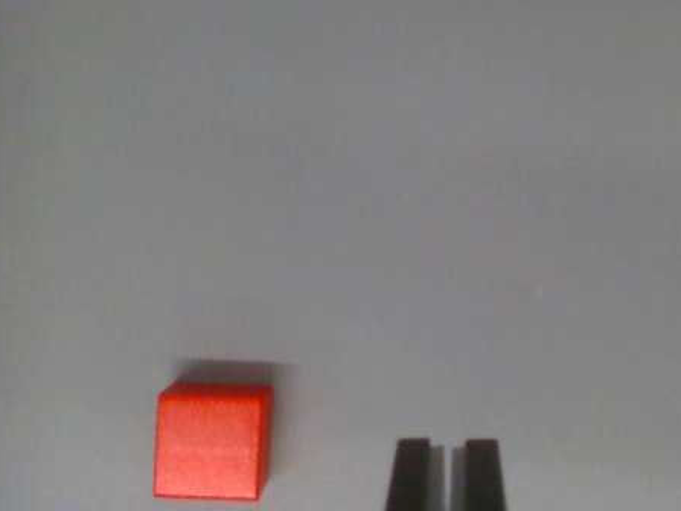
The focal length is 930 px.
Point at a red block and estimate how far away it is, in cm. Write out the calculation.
Pixel: (212, 426)
Endpoints: (155, 439), (268, 444)
Size in the image = sqrt((268 - 155)^2 + (444 - 439)^2) = 113 px
Real size ≈ 4.7 cm
Depth = focal length * real size / size in the image = 930 * 4.7 / 113 = 38.7 cm
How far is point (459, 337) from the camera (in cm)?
41.6
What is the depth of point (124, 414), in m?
0.416
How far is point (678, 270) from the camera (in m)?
0.417
